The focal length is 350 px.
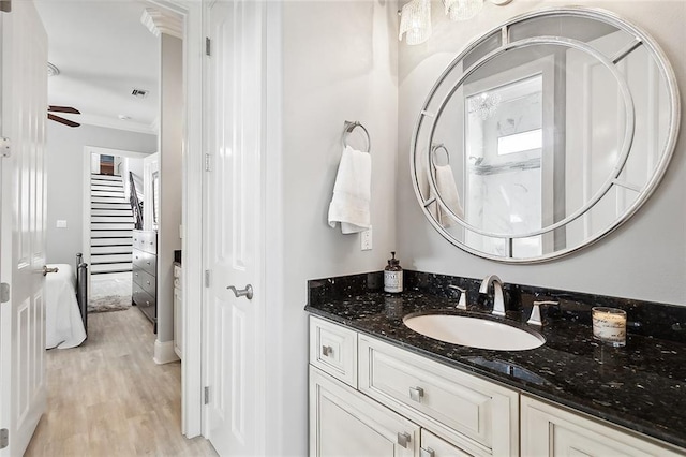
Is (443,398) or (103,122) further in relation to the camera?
(103,122)

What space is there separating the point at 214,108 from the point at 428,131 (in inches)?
43.4

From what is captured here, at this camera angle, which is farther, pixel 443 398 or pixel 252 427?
pixel 252 427

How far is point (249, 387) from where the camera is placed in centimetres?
152

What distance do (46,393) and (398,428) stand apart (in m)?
2.47

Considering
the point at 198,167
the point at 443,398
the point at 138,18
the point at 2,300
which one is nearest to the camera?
the point at 443,398

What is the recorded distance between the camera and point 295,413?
141 centimetres

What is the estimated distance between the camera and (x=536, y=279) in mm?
1328

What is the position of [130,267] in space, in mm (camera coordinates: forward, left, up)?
(7836, 4711, -866)

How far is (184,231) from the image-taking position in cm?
200

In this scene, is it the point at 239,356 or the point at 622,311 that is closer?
the point at 622,311

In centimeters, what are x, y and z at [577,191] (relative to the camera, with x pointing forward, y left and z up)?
(123, -81, 13)

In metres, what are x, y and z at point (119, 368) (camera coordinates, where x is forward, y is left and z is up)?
(2.93, 1.85, -1.16)

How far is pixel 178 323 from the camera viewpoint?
2982 millimetres

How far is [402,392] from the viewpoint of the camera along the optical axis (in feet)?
3.50

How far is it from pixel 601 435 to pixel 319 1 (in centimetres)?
167

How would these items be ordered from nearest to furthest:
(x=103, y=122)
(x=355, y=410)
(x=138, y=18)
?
(x=355, y=410) < (x=138, y=18) < (x=103, y=122)

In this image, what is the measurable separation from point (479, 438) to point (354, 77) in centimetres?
144

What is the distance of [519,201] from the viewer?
138 cm

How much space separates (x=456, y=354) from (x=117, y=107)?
5.97 meters

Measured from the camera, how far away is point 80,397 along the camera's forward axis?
243 centimetres

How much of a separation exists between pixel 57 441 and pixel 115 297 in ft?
13.0

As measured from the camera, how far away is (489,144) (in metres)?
1.48
